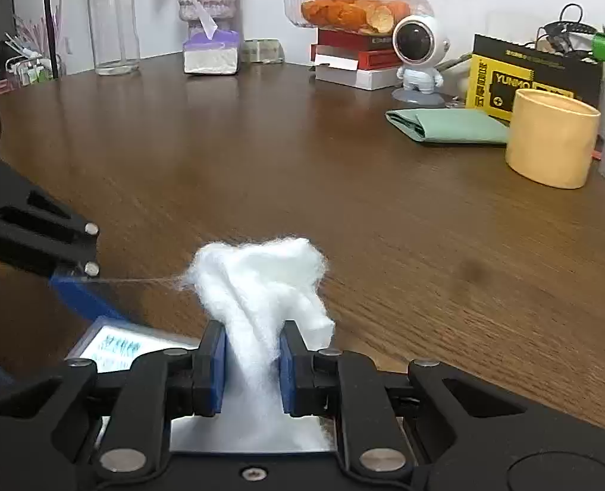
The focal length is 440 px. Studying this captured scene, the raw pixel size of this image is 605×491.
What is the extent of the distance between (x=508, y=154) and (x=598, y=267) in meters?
0.180

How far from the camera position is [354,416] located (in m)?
0.073

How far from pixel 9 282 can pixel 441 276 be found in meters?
0.269

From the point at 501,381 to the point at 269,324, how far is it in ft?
0.401

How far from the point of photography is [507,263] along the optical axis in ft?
0.893

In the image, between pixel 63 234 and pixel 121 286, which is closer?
pixel 63 234

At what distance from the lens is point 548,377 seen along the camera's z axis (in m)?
0.189

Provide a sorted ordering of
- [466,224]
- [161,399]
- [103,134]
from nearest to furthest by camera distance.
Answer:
[161,399]
[466,224]
[103,134]

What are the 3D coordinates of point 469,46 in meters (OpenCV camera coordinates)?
(0.276, -0.312, 0.624)

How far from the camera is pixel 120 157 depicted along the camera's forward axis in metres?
0.414

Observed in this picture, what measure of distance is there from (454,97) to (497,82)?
0.101 m

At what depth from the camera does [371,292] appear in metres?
0.245

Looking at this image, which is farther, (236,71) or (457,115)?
(236,71)

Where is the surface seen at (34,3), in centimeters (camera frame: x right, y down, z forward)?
(-143.9, -133.4, 183.5)

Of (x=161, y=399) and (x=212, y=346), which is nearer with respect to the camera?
(x=161, y=399)

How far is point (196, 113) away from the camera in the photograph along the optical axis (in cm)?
54.1

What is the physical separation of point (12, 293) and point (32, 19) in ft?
8.138

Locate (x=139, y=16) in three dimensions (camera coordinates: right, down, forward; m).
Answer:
(-0.498, -0.724, 1.191)

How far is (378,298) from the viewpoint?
0.791ft

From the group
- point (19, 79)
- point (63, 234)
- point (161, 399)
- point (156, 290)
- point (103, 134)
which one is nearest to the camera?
point (161, 399)

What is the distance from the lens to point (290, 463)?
0.184ft

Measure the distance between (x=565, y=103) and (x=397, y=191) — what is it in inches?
9.18

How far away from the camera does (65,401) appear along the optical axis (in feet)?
0.227
